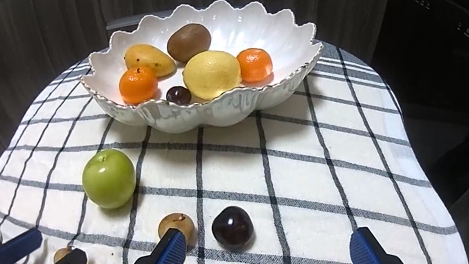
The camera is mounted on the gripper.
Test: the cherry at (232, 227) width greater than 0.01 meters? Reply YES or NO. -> YES.
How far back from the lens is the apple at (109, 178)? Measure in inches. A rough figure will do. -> 6 inches.
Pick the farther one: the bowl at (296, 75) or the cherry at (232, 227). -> The bowl.
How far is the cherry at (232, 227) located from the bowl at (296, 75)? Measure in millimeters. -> 131 millimeters.
